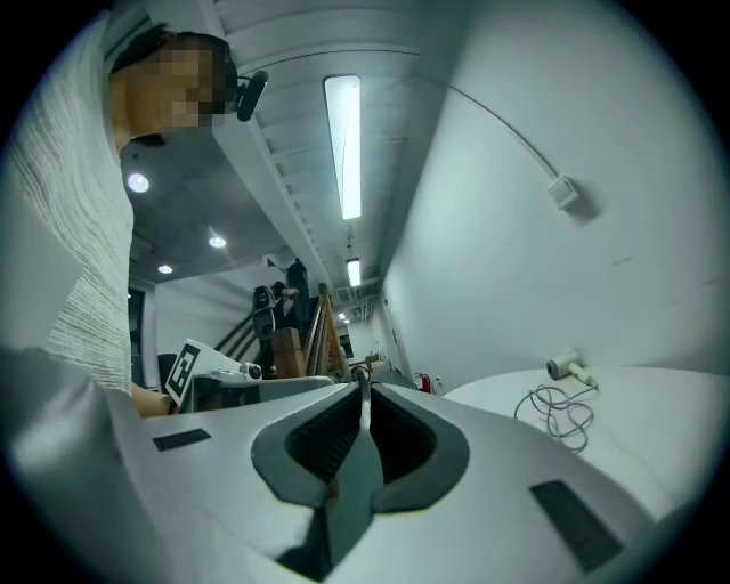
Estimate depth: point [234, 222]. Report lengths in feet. About 6.3 feet.
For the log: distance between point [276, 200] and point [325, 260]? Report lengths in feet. The distance is about 5.3 feet.
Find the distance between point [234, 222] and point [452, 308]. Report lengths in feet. Looks like 9.2 feet.
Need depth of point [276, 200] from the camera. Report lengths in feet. I'd estimate 4.1 feet.
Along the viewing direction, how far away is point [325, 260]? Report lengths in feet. 9.3 feet.
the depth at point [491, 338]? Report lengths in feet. Point [491, 338] sits about 2.8 feet away.
